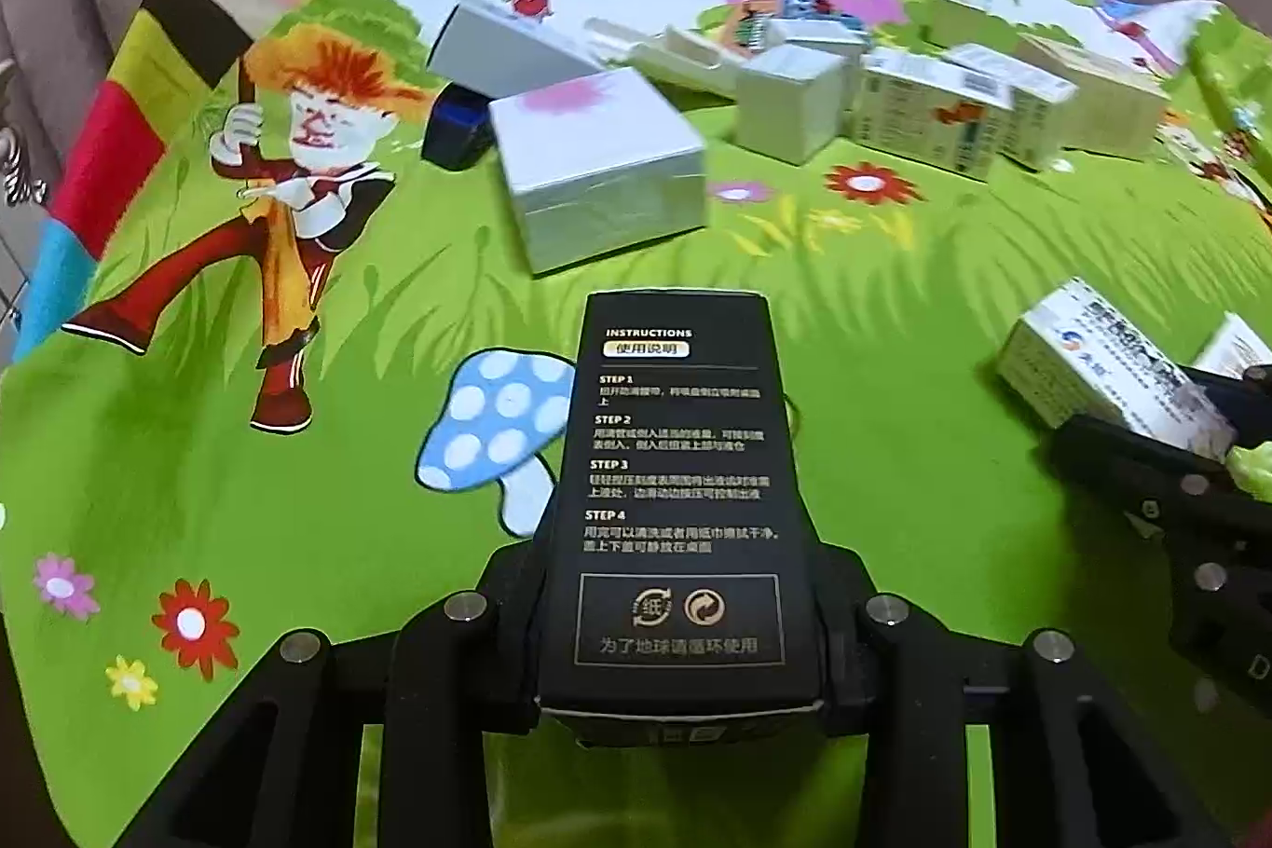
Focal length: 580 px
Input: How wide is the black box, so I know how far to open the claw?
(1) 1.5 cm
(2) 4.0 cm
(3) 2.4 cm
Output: 2
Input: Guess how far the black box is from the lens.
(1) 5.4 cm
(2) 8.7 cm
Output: 2
